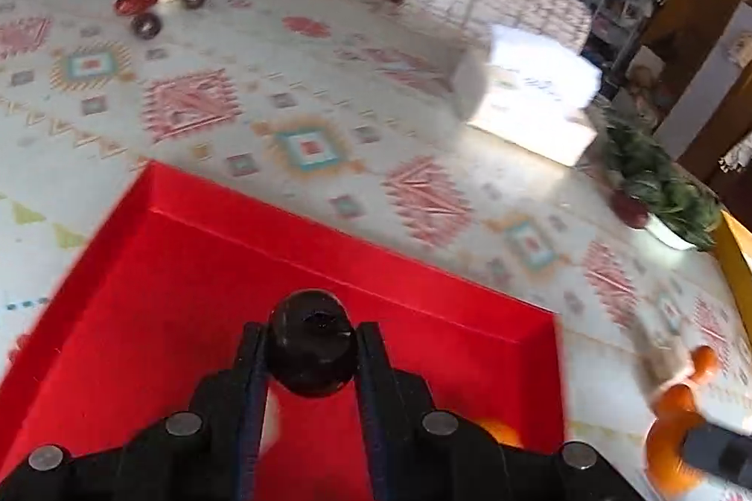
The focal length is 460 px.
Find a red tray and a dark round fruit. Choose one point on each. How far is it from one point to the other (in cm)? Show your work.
Red tray: pixel (191, 260), depth ≈ 22.4 cm
Dark round fruit: pixel (311, 350), depth ≈ 11.1 cm
Difference across the image ≈ 6.1 cm
Depth difference = 22.4 - 11.1 = 11.3 cm
Distance = √(difference across the image² + depth difference²) = √(6.1² + 11.3²) = 12.8 cm
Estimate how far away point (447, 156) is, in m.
0.37
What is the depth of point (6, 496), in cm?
5.2
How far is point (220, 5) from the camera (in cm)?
45.0
